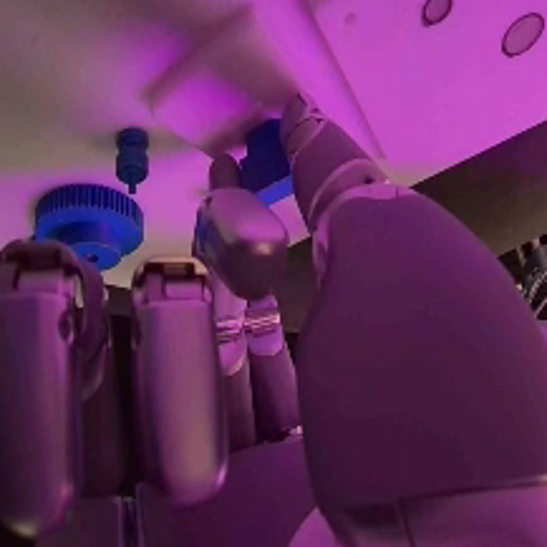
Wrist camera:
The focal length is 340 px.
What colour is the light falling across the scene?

The light is a strong pinkish purple.

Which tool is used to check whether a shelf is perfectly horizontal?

A spirit level

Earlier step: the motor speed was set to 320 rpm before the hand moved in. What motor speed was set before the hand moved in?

320 rpm

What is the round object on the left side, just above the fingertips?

A toothed gear

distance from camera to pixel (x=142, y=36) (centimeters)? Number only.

9.6

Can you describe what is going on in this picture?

A robotic hand with jointed fingers reaches over a pale surface lit in purple. Its thumb and a finger are close to a small block-like part, and a couple of other parts rest nearby on the left.

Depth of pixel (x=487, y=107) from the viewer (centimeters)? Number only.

14.8

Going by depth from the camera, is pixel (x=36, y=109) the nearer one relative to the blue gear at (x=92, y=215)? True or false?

True.

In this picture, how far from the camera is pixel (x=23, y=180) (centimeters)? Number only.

13.7

